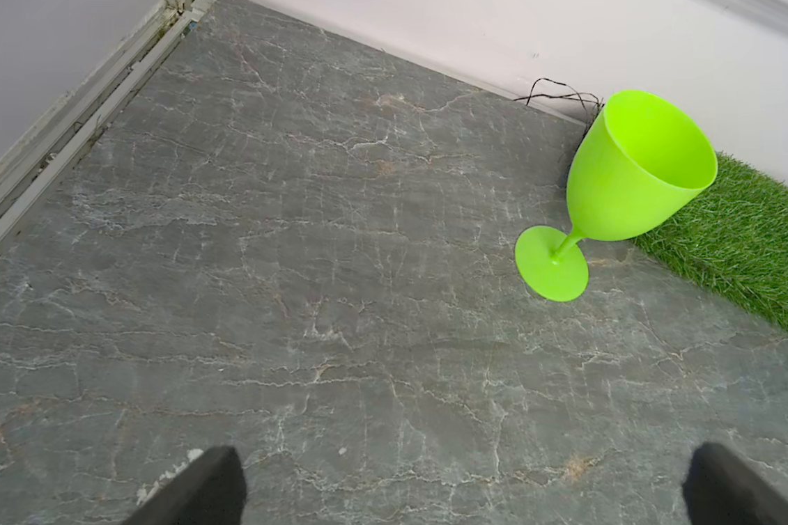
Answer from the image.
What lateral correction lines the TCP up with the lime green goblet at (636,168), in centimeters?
11.2 to the right
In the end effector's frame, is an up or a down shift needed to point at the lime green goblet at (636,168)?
down
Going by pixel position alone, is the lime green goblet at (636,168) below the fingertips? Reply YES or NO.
NO.
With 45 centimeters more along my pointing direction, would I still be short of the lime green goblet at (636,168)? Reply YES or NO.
NO.
